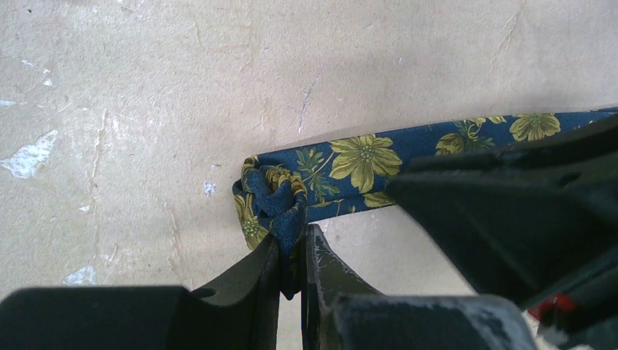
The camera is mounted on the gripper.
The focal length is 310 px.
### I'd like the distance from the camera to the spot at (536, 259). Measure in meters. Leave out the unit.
0.125

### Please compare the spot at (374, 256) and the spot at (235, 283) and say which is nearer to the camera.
spot at (235, 283)

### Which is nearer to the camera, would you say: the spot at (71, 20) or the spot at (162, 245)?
spot at (71, 20)

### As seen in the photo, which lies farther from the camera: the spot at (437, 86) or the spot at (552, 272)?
spot at (437, 86)

